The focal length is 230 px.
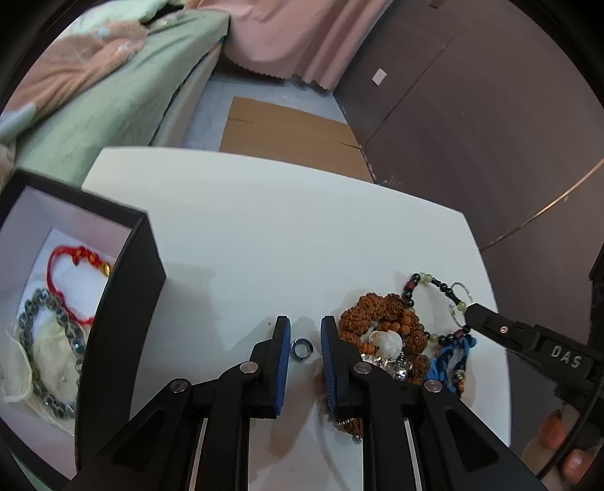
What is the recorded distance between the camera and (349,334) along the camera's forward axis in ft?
0.420

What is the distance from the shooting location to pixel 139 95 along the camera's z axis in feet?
0.594

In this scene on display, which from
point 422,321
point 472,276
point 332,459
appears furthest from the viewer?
point 472,276

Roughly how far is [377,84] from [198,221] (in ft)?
4.178

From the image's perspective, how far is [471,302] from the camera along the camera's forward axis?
0.695ft

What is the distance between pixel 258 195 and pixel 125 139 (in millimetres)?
199

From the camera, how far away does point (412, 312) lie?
0.474 feet

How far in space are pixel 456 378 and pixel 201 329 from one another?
19.2 centimetres

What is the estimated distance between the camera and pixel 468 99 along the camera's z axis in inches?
19.31

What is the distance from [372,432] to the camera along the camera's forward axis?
1.92 inches

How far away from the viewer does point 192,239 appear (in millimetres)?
128

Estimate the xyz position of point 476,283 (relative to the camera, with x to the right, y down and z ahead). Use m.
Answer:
(0.214, 0.026, 0.230)

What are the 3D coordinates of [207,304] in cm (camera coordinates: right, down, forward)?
(-5.2, 2.3, 11.7)

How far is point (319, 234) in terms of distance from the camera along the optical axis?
0.166 meters

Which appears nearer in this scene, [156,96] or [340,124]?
[156,96]

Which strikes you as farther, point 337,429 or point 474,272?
point 474,272

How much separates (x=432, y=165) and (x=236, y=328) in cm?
84.6

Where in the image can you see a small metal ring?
(301, 347)
